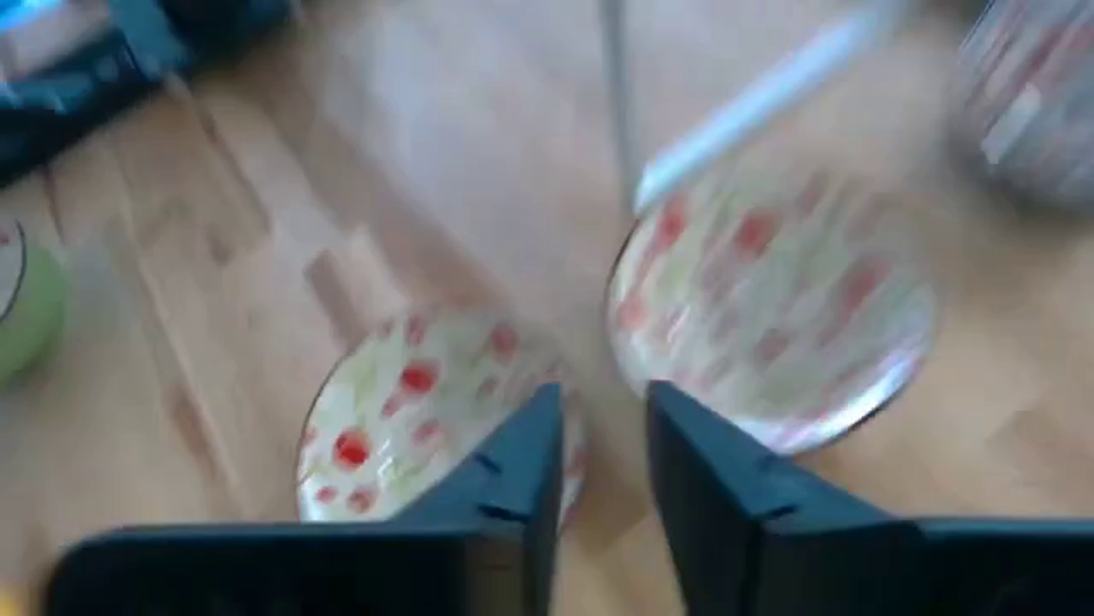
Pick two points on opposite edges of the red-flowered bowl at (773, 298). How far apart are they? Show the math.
Physical span ≈ 12.5 cm
Opposite edges: (631, 239), (920, 359)
Span in the image = √((920 - 631)² + (359 - 239)²) = 313 px
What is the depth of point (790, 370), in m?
0.260
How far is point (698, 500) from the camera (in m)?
0.076
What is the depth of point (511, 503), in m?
0.061
